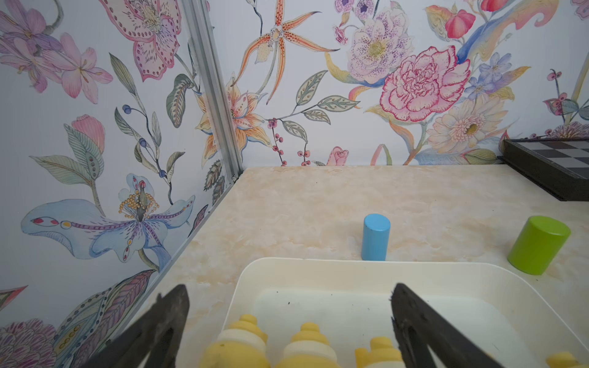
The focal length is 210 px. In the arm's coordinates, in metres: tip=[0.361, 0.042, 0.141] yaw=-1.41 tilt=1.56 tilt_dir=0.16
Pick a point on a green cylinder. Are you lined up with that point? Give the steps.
Green cylinder: at (537, 235)
Spot straight below the gripper: (300, 359)
Gap right in the image ~ 0.256 m
Gap up in the image ~ 0.107 m
Image right, in the arm's axes = (cos(yaw), sin(yaw)) = (cos(-1.41), sin(-1.41)) = (0.160, -0.987)
Image up, in the arm's axes = (-sin(yaw), cos(yaw)) = (0.987, 0.160)
Move = gap right * image right + gap up * image up = 0.256 * (0.160, -0.987) + 0.107 * (0.987, 0.160) = (0.147, -0.236) m
Goal = tip + move = (0.361, 0.042) + (0.147, -0.236) = (0.508, -0.194) m
Distance to move = sqrt(0.147**2 + (-0.236)**2) = 0.278 m
Lined up (within 0.02 m)? 0.278 >= 0.02, so no
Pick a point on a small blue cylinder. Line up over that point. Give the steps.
Small blue cylinder: at (377, 224)
Spot straight below the gripper: (300, 359)
Gap right in the image ~ 0.095 m
Gap up in the image ~ 0.132 m
Image right, in the arm's axes = (cos(yaw), sin(yaw)) = (cos(-1.41), sin(-1.41)) = (0.160, -0.987)
Image up, in the arm's axes = (-sin(yaw), cos(yaw)) = (0.987, 0.160)
Move = gap right * image right + gap up * image up = 0.095 * (0.160, -0.987) + 0.132 * (0.987, 0.160) = (0.145, -0.073) m
Goal = tip + move = (0.361, 0.042) + (0.145, -0.073) = (0.506, -0.031) m
Distance to move = sqrt(0.145**2 + (-0.073)**2) = 0.162 m
Lined up before moving (within 0.02 m)? 0.162 >= 0.02, so no
